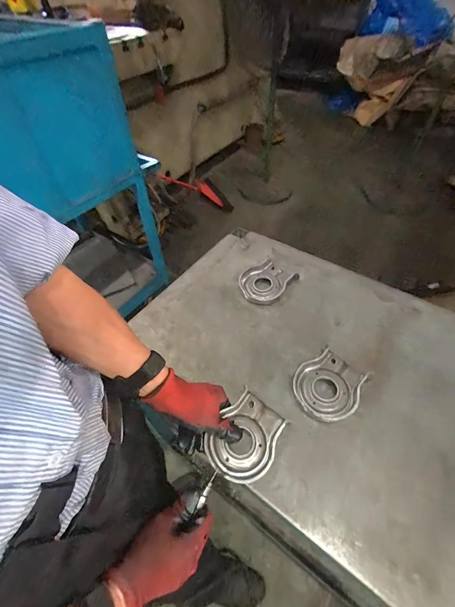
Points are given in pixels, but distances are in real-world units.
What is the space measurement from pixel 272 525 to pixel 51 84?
152.0 cm

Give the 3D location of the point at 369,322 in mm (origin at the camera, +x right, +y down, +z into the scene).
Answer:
(281, 37, 558)

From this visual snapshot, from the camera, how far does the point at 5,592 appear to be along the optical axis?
26.0 centimetres

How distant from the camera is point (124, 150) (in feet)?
3.325

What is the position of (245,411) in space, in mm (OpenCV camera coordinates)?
(30, 176, 459)

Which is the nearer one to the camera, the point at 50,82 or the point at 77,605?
the point at 77,605

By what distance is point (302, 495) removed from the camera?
398 mm

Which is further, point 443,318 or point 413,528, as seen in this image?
point 443,318

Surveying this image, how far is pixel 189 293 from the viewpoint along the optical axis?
654 mm

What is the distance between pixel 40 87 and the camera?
88.2 centimetres

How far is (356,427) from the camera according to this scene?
1.461 feet

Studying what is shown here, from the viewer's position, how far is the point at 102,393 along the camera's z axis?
33.6cm

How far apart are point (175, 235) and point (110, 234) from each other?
497 millimetres

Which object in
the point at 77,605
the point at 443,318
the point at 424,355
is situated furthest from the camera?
the point at 443,318

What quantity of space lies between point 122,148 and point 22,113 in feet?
1.027

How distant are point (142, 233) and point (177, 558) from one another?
1.773 m

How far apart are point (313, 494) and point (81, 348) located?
0.370m

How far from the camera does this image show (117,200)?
5.816 ft

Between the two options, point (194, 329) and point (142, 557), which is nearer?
point (142, 557)

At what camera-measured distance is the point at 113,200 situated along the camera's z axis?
1.755 meters

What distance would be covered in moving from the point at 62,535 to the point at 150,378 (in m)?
0.157

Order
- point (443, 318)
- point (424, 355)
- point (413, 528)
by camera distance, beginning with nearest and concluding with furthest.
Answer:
1. point (413, 528)
2. point (424, 355)
3. point (443, 318)

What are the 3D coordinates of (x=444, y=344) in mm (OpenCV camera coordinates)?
(407, 78, 528)
